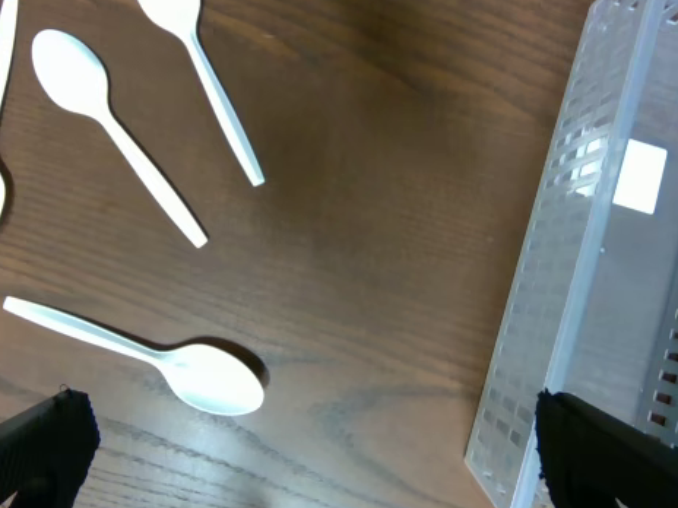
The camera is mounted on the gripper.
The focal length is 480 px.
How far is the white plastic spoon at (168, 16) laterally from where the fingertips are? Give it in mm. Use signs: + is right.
-89

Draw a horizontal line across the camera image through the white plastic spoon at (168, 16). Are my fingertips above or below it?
below

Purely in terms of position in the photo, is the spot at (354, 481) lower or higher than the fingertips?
lower

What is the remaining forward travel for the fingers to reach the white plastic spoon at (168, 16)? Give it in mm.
258

